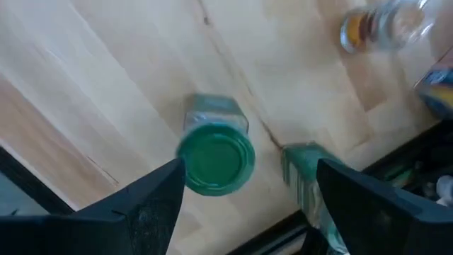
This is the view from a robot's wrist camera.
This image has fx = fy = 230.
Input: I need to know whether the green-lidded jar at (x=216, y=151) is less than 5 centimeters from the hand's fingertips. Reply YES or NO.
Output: YES
